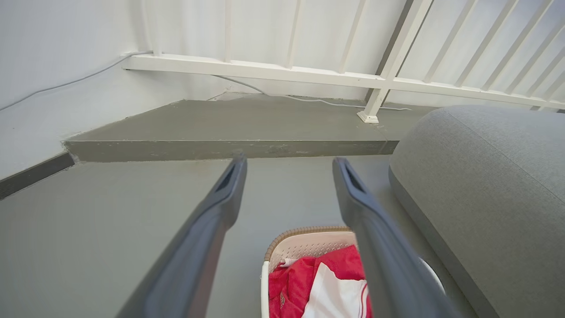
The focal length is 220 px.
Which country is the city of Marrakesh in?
Marrakesh is in Morocco.

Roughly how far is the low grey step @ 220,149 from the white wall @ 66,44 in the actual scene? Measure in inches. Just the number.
16.1

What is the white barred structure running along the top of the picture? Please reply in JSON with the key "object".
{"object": "railing"}

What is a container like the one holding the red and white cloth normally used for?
It is normally used for holding and carrying things such as clothes or laundry.

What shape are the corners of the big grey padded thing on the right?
Its visible upper corner is rounded rather than sharp.

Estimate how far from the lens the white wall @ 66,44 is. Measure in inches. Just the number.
16.6

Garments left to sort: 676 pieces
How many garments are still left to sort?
There are 676 pieces left to sort.

